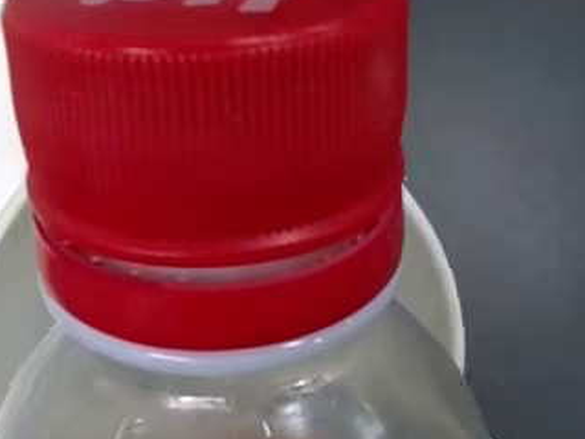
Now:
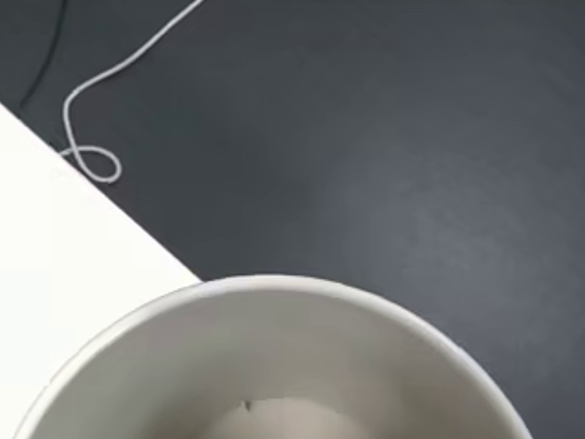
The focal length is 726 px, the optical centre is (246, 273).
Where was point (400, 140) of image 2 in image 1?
[414, 35]
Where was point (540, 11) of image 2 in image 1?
out of view
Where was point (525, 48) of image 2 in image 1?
out of view
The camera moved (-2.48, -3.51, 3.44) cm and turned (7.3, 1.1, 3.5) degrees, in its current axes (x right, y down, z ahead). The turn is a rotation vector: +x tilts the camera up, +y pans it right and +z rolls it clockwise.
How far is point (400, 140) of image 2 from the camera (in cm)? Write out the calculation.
In image 1: (414, 35)
Lens distortion: small
With the camera's turn undone = (414, 35) rotated by (-7.3, -1.1, -3.5) degrees = (383, 126)
Parallax in x = 383 - 400 = -17 px
Pixels from centre = 383 - 246 = 137 px
Depth = (focal length * move right - pixels from centre * move ahead) / parallax = (726 * (-2.48) - 137 * 3.44) / (-17) = (-1800.48 - 471.28) / (-17) = -2271.76 / (-17) = 133.6 cm
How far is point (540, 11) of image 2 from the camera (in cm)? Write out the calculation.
In image 1: out of view, so can't triangulate
Estimated depth: about 137.1 cm
